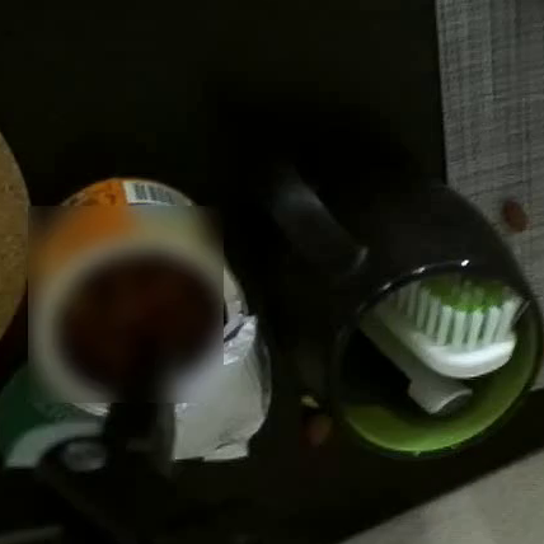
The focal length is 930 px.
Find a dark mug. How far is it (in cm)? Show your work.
Pixel: (375, 230)
Opposite edges: (270, 321), (523, 274)
Size in pixels = sqrt((523 - 270)^2 + (321 - 274)^2) = 257 px
Physical size ≈ 10.1 cm
Depth = focal length * physical size / size in pixels = 930 * 10.1 / 257 = 36.5 cm
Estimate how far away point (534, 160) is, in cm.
44.8
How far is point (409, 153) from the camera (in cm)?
43.1
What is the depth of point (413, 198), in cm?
37.1
